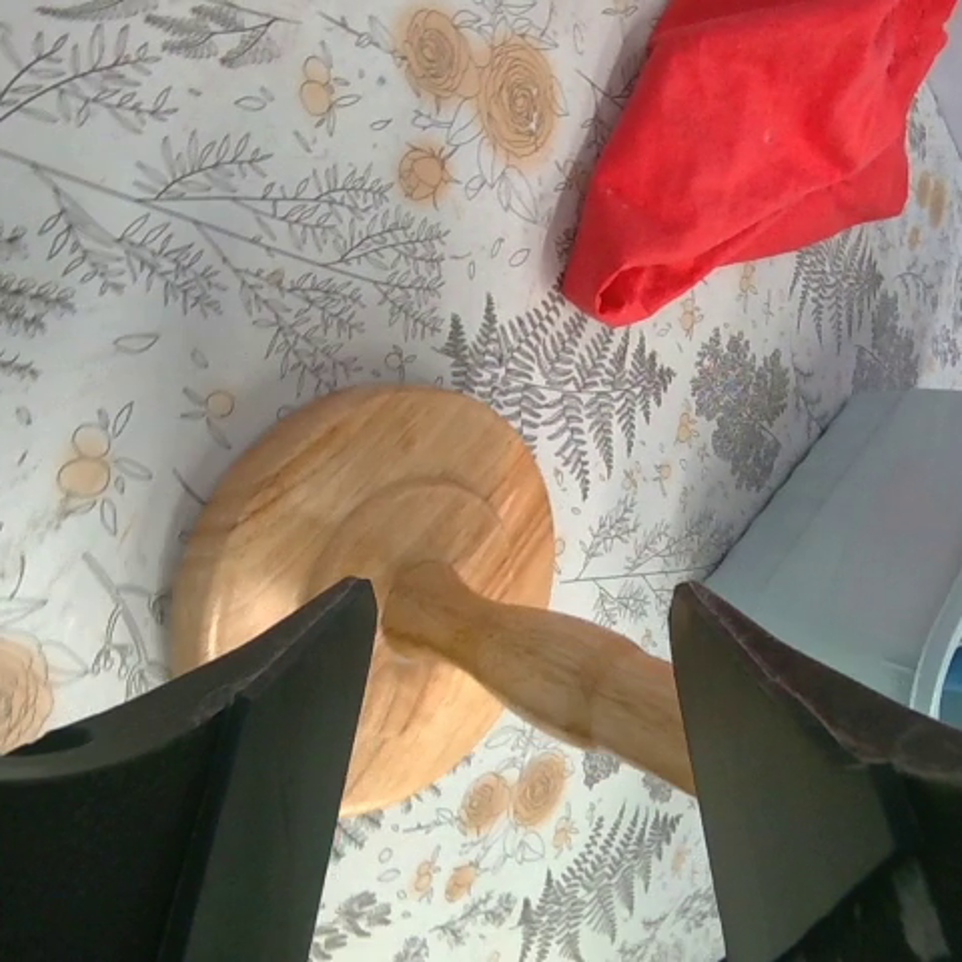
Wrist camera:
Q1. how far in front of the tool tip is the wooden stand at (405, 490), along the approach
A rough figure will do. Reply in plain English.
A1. In the gripper's forward direction, the gap from the tips to the wooden stand at (405, 490) measures 9 centimeters.

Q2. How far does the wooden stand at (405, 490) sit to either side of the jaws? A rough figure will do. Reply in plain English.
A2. I need to move sideways to line up with the wooden stand at (405, 490), and the move is 4 centimeters to the left.

